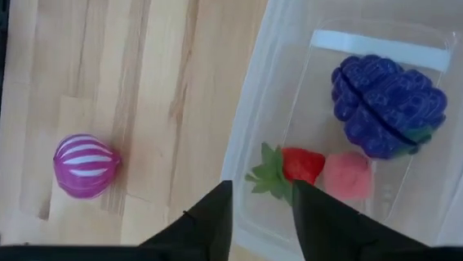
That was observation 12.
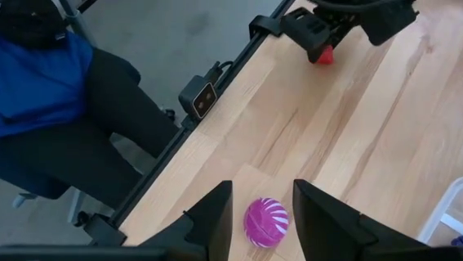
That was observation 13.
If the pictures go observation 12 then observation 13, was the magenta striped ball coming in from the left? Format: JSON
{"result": "yes"}
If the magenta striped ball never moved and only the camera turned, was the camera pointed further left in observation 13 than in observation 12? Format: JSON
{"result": "yes"}
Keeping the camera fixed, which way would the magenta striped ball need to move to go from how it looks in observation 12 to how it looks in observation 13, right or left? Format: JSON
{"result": "right"}
